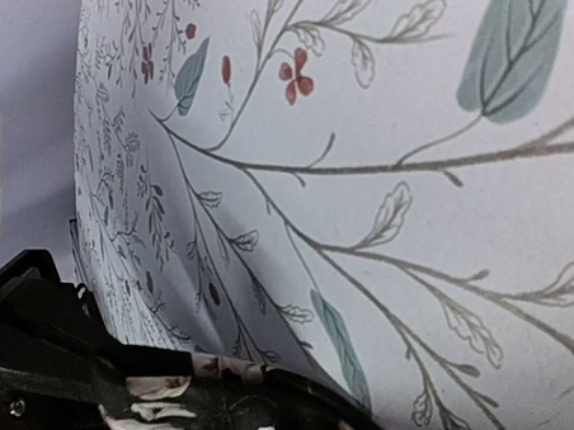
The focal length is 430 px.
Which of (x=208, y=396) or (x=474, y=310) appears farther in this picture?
(x=208, y=396)

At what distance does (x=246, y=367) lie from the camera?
10.9 cm

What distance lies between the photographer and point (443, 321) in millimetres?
66

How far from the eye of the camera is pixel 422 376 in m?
0.071

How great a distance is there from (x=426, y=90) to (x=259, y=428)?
0.082 metres

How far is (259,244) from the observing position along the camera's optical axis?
0.111 metres

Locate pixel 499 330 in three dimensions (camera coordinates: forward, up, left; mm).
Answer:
(57, -17, -31)

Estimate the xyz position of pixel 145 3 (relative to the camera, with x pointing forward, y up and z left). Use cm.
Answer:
(17.1, 9.5, 6.4)

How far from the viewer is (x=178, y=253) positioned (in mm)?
165

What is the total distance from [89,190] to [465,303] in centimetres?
33.1

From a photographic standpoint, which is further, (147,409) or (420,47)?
(147,409)

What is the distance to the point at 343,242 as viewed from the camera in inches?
3.32

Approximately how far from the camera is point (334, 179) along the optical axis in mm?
84

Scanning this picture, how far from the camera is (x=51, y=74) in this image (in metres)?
0.387

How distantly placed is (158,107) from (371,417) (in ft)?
0.453

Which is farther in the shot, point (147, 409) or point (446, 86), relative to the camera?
point (147, 409)

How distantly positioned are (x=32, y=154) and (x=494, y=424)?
1.583 feet

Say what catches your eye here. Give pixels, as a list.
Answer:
- tie [205, 424]
